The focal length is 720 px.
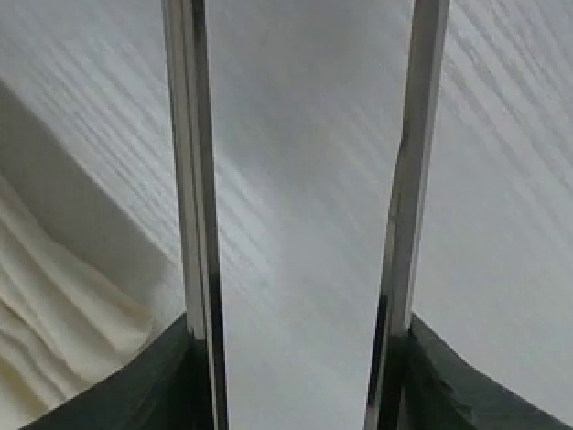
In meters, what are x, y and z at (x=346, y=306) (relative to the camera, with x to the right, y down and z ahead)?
(0.017, 0.025, 0.195)

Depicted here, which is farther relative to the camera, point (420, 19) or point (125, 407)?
point (420, 19)

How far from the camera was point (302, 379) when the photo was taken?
0.208 metres

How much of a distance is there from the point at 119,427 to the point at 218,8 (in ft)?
0.336

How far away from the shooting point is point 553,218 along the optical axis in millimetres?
182

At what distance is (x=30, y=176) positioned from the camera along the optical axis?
0.177 metres

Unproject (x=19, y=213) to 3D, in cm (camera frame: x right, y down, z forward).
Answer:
(-6.0, 0.0, 16.3)

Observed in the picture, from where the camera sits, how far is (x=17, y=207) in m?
0.163

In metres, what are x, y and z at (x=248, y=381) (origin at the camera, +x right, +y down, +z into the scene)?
(-0.011, 0.049, 0.209)

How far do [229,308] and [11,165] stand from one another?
0.067 metres

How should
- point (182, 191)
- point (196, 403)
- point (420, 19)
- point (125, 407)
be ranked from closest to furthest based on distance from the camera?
1. point (125, 407)
2. point (196, 403)
3. point (420, 19)
4. point (182, 191)

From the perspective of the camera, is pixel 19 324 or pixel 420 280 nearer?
pixel 19 324

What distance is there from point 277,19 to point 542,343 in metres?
0.118

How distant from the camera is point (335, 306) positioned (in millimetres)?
195

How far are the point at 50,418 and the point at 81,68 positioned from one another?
98mm

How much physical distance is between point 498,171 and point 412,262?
0.033m

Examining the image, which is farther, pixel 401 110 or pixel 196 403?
pixel 401 110

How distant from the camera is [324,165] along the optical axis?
17.6 centimetres

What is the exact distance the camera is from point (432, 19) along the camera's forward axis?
0.521 feet

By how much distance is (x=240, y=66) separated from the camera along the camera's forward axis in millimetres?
164

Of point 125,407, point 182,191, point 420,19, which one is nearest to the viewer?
point 125,407

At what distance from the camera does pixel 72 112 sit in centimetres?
17.0

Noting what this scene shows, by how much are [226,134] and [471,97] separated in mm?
59
